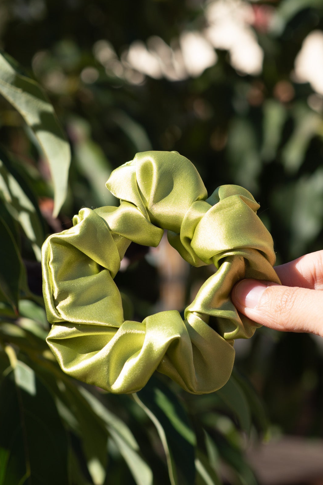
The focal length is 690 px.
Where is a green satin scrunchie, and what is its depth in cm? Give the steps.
Position in the image: (164, 332)
Edges: (85, 380), (222, 186)
Size in the image = √((222 - 85)² + (380 - 186)²) = 237 px
Real size ≈ 11.0 cm
Distance from the camera = focal length · real size / size in the image = 690 · 11.0 / 237 = 32.0 cm
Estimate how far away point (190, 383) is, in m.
0.313
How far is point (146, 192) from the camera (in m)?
0.333
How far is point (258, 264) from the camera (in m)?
0.325
